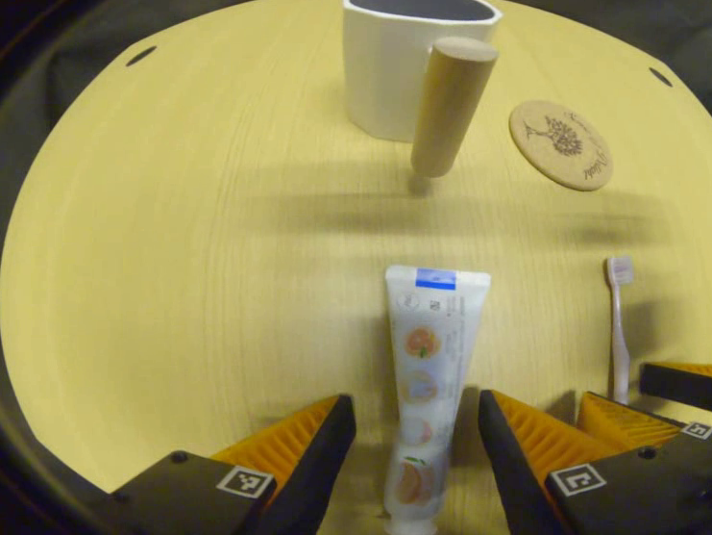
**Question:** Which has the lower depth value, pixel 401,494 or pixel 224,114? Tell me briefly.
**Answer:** Of pixel 224,114 and pixel 401,494, the one nearer the lens is pixel 401,494.

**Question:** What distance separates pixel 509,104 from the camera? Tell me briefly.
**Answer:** From the viewpoint of this photo, pixel 509,104 is 194 millimetres away.

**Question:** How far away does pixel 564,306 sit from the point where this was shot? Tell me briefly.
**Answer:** The range from the camera to pixel 564,306 is 156 millimetres.

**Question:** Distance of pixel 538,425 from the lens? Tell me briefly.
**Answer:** From where the picture was taken, pixel 538,425 is about 93 millimetres away.

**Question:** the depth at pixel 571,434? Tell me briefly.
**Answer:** Along the camera's viewing axis, pixel 571,434 is 80 millimetres out.

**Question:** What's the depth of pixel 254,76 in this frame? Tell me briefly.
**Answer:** From where the picture was taken, pixel 254,76 is about 211 millimetres away.

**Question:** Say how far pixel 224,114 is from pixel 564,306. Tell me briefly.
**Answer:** Measured point to point, pixel 224,114 and pixel 564,306 are 291 millimetres apart.

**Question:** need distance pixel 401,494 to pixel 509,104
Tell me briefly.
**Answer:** The 3D distance between pixel 401,494 and pixel 509,104 comes to 310 millimetres.

